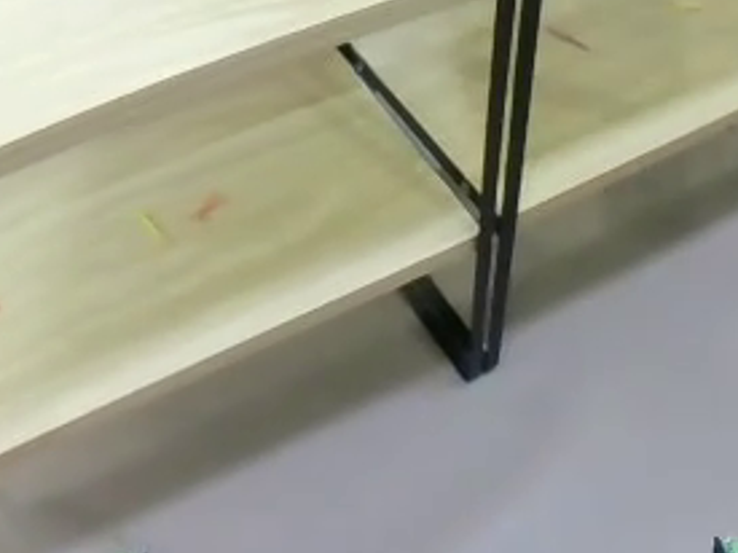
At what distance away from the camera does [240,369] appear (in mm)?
680

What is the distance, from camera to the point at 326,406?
660 mm

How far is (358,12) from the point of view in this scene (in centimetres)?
38.2

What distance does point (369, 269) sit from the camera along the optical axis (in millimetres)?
529

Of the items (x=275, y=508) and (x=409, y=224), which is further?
(x=275, y=508)

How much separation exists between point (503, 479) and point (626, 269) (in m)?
0.20

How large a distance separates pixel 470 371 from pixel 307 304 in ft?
0.60

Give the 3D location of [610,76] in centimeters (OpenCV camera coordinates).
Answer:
(15.6, -13.1, 61.1)

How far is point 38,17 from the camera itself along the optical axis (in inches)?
15.29

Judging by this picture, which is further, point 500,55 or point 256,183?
point 256,183

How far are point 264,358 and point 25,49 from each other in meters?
0.35

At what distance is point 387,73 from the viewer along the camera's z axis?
0.62m

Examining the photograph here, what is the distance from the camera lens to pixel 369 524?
610mm

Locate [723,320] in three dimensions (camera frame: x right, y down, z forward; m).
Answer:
(0.262, 0.032, 0.688)

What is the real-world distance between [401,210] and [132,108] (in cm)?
22.2

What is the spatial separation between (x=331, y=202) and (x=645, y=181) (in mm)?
324

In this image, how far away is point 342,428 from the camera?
25.62 inches

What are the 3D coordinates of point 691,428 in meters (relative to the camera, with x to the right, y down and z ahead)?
(0.221, 0.104, 0.639)

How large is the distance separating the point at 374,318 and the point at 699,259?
0.25 metres

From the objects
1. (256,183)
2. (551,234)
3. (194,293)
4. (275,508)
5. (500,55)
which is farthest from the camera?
(551,234)

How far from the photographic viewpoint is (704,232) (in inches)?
28.96

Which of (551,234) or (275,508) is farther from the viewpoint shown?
(551,234)

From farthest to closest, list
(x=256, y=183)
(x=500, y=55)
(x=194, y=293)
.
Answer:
(x=256, y=183) > (x=194, y=293) > (x=500, y=55)
